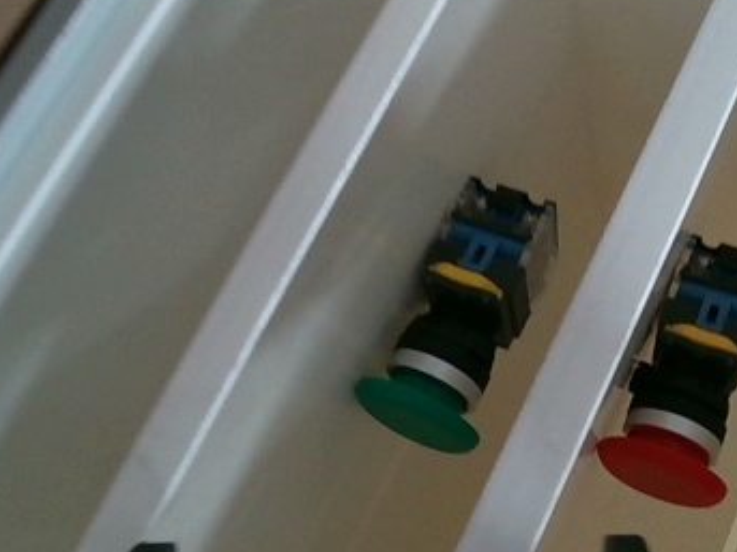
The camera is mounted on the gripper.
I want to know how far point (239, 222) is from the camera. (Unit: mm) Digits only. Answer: 248
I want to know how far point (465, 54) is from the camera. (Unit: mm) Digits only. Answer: 205
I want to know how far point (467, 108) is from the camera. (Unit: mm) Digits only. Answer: 223
